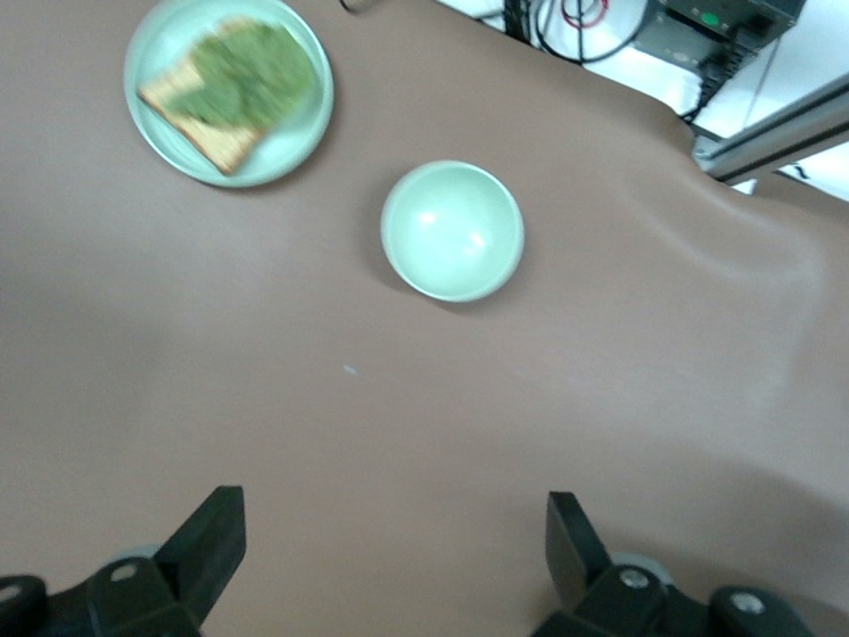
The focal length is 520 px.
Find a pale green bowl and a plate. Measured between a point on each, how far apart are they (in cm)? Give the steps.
Pale green bowl: at (453, 231), depth ≈ 53.7 cm
Plate: at (175, 25), depth ≈ 51.8 cm
Difference across the image ≈ 35.0 cm
Depth difference = 53.7 - 51.8 = 1.9 cm
Distance = sqrt(difference across the image^2 + depth difference^2) = sqrt(35.0^2 + 1.9^2) = 35.1 cm
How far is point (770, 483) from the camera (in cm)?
58.3
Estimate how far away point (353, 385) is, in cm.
54.4
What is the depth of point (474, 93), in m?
0.557
